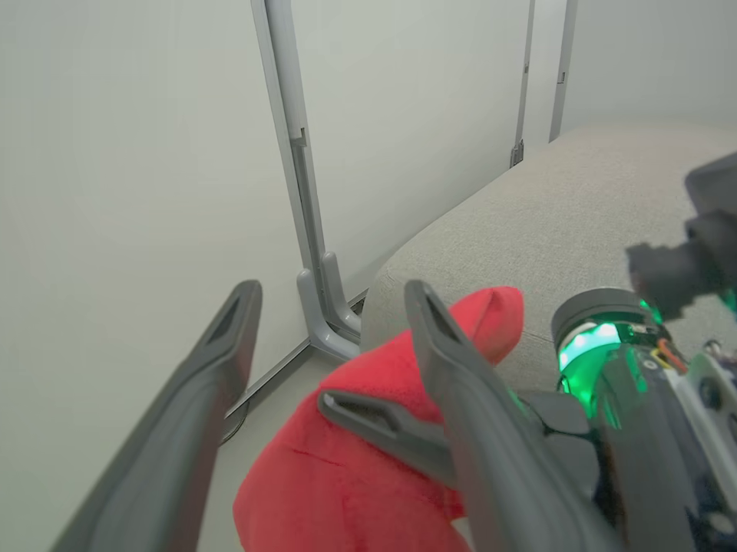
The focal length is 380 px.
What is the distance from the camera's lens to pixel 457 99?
1050 mm

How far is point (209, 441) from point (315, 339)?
2.480ft

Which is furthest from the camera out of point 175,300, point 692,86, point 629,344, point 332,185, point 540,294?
point 692,86

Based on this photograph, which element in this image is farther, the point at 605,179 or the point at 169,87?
the point at 605,179

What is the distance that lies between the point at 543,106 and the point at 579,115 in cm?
13.7

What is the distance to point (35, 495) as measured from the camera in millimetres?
444

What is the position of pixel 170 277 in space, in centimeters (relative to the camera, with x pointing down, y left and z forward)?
(0.3, 28.3, 51.8)

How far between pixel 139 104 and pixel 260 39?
21.3 cm

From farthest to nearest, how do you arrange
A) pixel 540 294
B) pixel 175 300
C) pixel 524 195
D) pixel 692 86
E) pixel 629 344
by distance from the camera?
pixel 692 86
pixel 524 195
pixel 175 300
pixel 540 294
pixel 629 344

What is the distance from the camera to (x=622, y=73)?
1.202 meters

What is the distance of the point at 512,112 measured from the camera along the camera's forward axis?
4.592 feet

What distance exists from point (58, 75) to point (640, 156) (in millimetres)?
928

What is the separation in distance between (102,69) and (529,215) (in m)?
0.581

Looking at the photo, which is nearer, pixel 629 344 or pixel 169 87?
pixel 629 344

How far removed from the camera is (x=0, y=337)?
14.78 inches

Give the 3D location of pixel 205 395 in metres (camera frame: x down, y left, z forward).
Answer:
(0.023, 0.031, 0.070)

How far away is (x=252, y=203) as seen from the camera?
599 mm

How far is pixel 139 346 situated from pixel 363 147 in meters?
0.560

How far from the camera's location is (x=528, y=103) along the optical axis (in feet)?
4.820

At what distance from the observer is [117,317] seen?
1.551 feet

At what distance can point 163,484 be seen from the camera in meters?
0.055

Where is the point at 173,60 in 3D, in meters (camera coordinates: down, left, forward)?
(-0.272, 0.245, 0.443)

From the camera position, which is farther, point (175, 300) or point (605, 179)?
point (605, 179)
